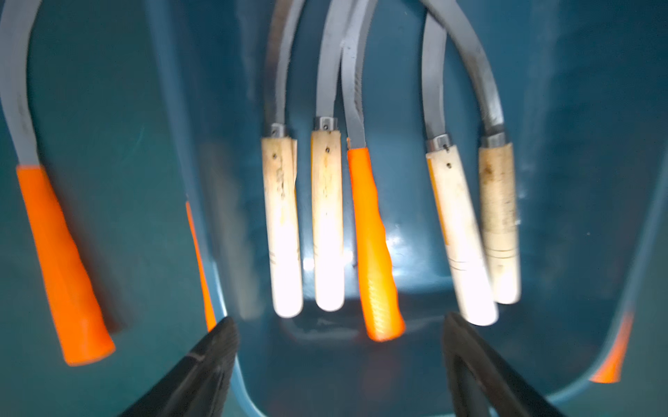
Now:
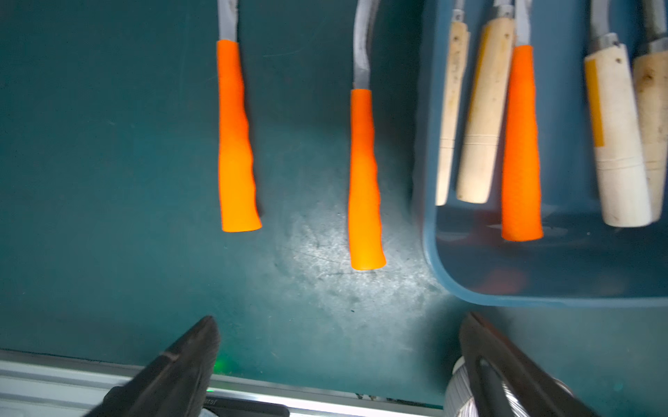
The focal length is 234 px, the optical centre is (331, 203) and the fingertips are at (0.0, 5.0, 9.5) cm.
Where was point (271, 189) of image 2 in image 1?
[123, 303]
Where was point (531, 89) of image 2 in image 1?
[372, 194]
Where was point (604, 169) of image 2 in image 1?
[452, 266]
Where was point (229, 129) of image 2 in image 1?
[52, 262]
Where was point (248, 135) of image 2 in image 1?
[80, 259]
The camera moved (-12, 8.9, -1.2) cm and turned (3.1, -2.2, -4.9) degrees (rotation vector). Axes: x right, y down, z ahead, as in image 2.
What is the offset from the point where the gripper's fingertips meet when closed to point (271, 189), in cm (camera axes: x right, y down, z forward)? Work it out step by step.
In image 1: (123, 303)
Lens distortion: small
With the camera's turn undone = (123, 303) rotated by (-3.1, 2.2, 4.9) degrees = (126, 297)
Shift in x = 126 - 271 = -145 px
Pixels from centre = 126 - 331 = -205 px
Depth = (focal length * move right - pixels from centre * move ahead) / shift = (234 * (-12) - (-205) * (-1.2)) / (-145) = (-2808 - 246) / (-145) = -3054 / (-145) = 21.1 cm
Right of the camera = (x - centre x) * depth / focal length = (271 - 331) * 21.1 / 234 = -5.4 cm
Down from the camera = (y - centre y) * depth / focal length = (189 - 203) * 21.1 / 234 = -1.3 cm
From the fingertips = (right, down, depth) - fingertips = (-5.4, -1.3, 21.1) - (0.0, 5.0, 9.5) = (-5.4, -6.3, 11.6) cm
Would the fingertips close on that exact spot? no
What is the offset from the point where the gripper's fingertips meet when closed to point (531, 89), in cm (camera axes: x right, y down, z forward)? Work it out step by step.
In image 1: (372, 194)
Lens distortion: small
With the camera's turn undone = (372, 194) rotated by (-3.1, 2.2, 4.9) degrees = (381, 211)
Shift in x = 381 - 531 = -150 px
Pixels from centre = 381 - 331 = 50 px
Depth = (focal length * move right - pixels from centre * move ahead) / shift = (234 * (-12) - 50 * (-1.2)) / (-150) = (-2808 - (-60)) / (-150) = -2748 / (-150) = 18.3 cm
Right of the camera ~ 15.7 cm
Down from the camera ~ -8.4 cm
From the fingertips = (right, down, depth) - fingertips = (15.7, -8.4, 18.3) - (0.0, 5.0, 9.5) = (15.7, -13.4, 8.8) cm
Would the fingertips close on that exact spot? no
